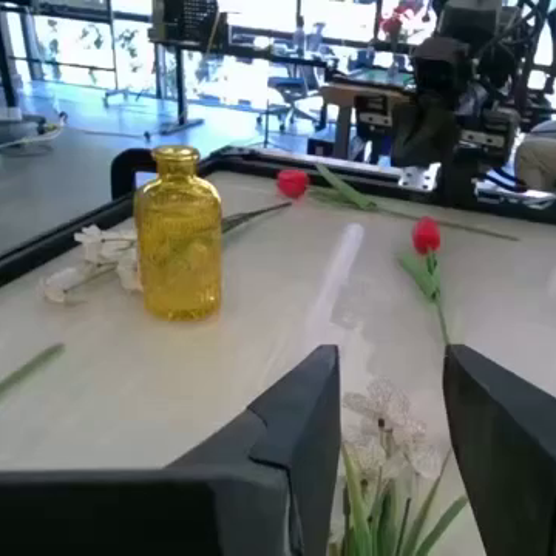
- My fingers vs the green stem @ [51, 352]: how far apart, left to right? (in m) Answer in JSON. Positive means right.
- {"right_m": -0.218}
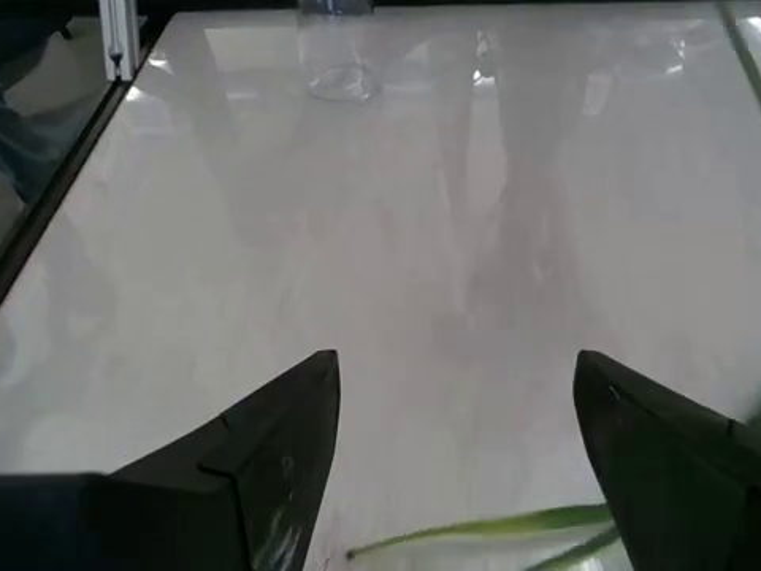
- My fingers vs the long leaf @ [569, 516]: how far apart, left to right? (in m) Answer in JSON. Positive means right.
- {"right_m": 0.050}
